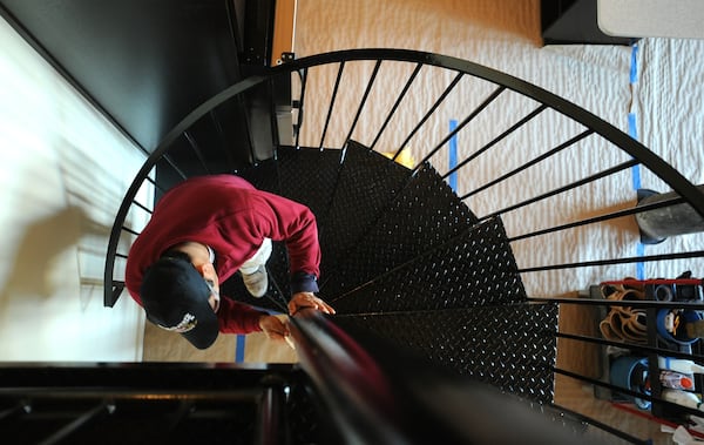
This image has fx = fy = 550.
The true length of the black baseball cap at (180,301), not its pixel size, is 0.23 m.
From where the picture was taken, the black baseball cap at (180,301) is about 1.27 m away.
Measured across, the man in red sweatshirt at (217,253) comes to 0.45 m.
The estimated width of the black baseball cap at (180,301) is 0.16 m.
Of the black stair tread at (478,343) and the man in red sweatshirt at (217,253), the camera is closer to the man in red sweatshirt.
